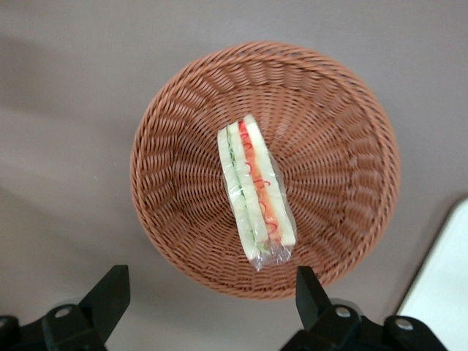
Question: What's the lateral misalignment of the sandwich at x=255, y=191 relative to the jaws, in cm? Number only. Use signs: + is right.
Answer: 3.1

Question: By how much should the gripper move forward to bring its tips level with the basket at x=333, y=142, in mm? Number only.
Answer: 179

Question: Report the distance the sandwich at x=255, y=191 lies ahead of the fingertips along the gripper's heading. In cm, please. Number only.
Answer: 11.0

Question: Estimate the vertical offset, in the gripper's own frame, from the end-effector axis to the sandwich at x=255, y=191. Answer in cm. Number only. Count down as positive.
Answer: -2.3

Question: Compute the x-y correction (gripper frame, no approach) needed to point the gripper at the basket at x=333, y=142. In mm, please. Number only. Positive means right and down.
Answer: (126, -66)

